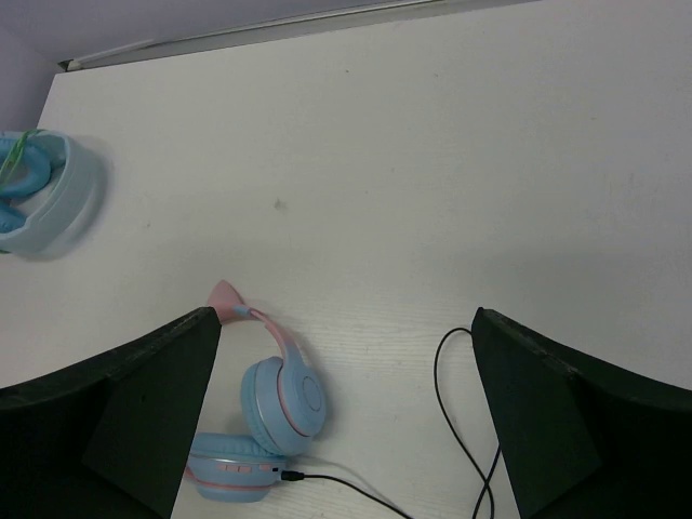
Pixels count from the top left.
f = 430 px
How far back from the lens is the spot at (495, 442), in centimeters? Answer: 37.2 centimeters
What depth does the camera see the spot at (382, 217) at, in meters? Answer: 0.471 meters
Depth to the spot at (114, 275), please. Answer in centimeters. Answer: 56.2 centimeters
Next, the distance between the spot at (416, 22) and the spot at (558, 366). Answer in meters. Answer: 0.556 meters
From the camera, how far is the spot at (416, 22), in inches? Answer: 21.2 inches
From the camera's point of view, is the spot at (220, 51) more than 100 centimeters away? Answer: no
